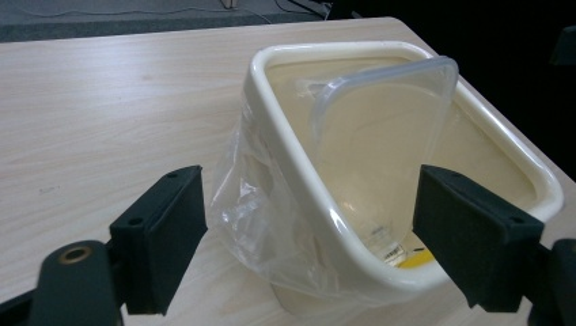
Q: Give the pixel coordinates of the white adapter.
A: I'd need a view that shows the white adapter, and this one doesn't.
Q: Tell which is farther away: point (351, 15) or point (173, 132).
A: Point (351, 15) is the more distant one.
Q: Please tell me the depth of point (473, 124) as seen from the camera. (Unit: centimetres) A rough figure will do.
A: I'd say 21 cm.
